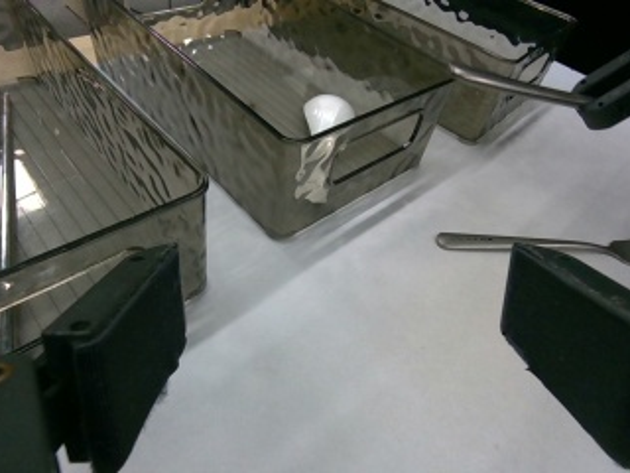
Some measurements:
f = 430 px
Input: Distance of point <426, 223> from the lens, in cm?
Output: Roughly 30 cm.
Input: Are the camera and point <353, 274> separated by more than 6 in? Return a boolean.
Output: true
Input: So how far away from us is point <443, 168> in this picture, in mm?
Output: Looks like 343 mm.
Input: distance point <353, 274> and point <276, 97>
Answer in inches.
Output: Looks like 8 in.
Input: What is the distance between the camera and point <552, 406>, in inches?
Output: It's roughly 9 in from the lens.
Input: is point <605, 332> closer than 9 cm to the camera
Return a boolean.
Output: true
